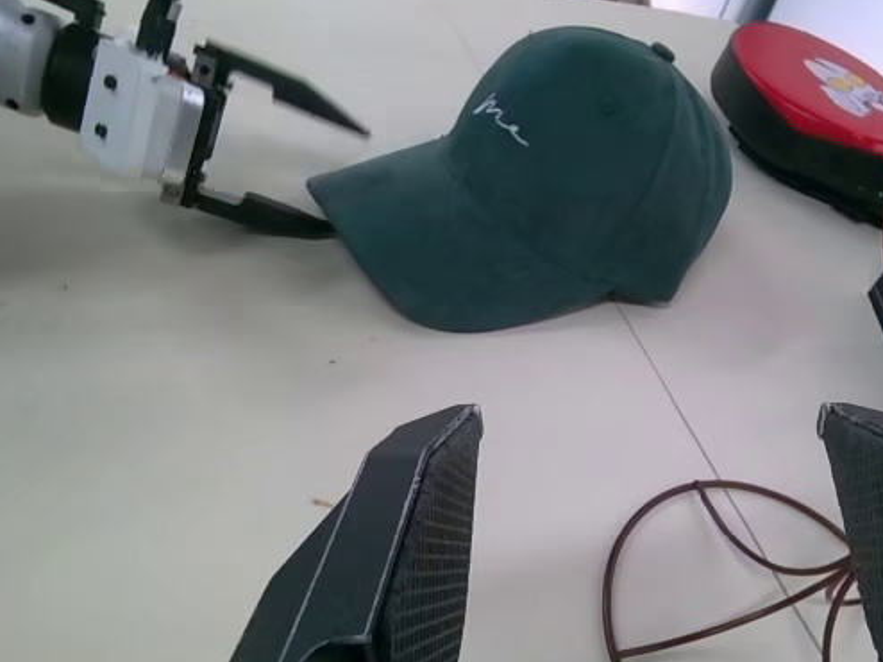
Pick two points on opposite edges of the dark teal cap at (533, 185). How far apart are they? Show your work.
Actual span ≈ 13.7 cm
Opposite edges: (472, 94), (606, 295)
Span in the image = sqrt((606 - 472)^2 + (295 - 94)^2) = 242 px
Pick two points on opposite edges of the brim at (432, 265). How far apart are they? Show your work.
Actual span ≈ 6.9 cm
Opposite edges: (397, 306), (482, 210)
Span in the image = sqrt((482 - 397)^2 + (306 - 210)^2) = 128 px
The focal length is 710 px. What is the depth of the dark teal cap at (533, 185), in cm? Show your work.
Depth = focal length * actual span / span in the image = 710 * 13.7 / 242 = 40.2 cm
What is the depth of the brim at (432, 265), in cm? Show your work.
Depth = focal length * actual span / span in the image = 710 * 6.9 / 128 = 38.3 cm
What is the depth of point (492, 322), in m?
0.384
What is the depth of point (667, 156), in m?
0.393
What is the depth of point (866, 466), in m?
0.089
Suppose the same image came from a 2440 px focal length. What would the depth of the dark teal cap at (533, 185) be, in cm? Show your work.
Depth = focal length * actual span / span in the image = 2440 * 13.7 / 242 = 138.1 cm
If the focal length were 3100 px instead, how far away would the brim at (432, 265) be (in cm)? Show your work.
Depth = focal length * actual span / span in the image = 3100 * 6.9 / 128 = 167.1 cm
